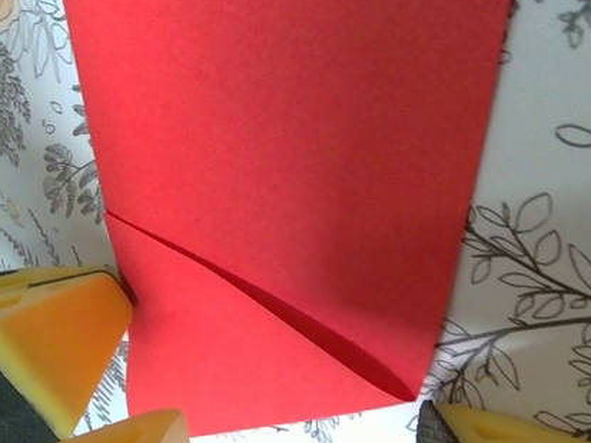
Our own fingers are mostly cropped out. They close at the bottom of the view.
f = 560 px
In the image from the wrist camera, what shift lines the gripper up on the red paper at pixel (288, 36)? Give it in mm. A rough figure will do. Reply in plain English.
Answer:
3 mm left and 61 mm up should do it.
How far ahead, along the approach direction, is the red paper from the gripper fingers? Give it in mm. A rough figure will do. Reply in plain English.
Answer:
19 mm more.
